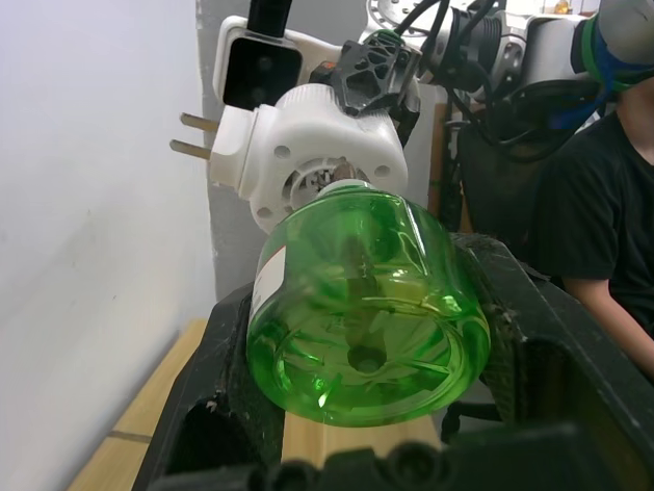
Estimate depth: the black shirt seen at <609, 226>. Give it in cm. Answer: I'd say 84.3cm.
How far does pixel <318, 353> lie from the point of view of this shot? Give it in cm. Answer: Looks like 7.1cm.
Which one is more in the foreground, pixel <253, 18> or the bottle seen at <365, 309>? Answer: The bottle seen at <365, 309>, it seems.
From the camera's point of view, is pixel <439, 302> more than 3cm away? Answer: Yes
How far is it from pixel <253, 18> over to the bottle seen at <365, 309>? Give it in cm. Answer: Around 19.5cm, point to point.
